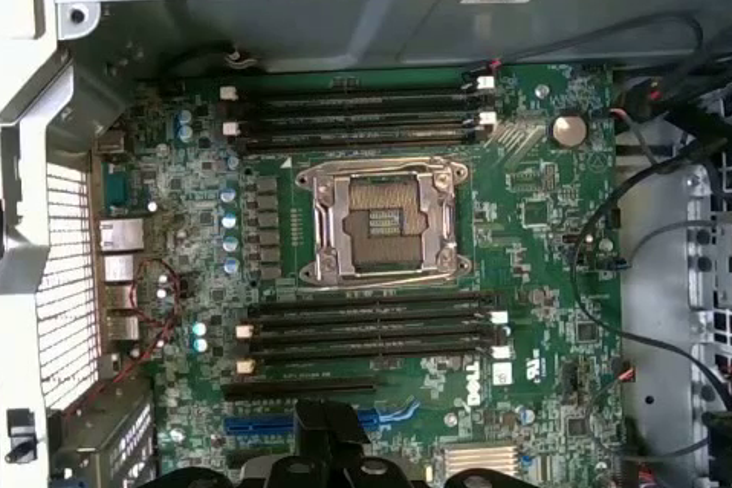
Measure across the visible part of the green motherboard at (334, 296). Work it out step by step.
Real size ≈ 25.9 cm
Endpoints: (139, 302), (569, 289)
Size in pixels = √((569 − 139)² + (302 − 289)²) = 430 px
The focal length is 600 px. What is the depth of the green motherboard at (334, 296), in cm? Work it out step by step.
Depth = focal length × real size / size in pixels = 600 × 25.9 / 430 = 36.1 cm
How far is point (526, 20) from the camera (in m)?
0.280
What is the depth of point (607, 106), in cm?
35.9
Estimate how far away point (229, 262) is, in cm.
35.6
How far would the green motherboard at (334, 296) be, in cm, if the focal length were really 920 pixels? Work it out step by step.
Depth = focal length × real size / size in pixels = 920 × 25.9 / 430 = 55.4 cm
